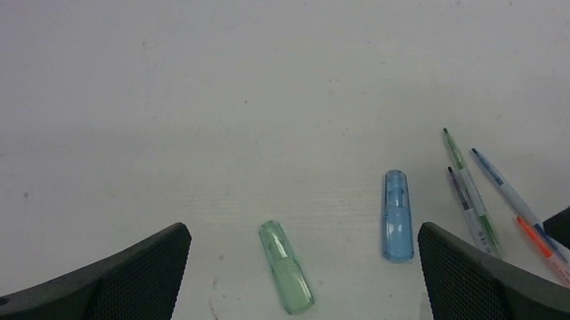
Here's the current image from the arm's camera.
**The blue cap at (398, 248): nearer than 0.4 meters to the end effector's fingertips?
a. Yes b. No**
a. Yes

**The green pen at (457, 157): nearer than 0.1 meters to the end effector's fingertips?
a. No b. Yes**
a. No

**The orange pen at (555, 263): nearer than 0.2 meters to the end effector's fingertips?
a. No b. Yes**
a. No

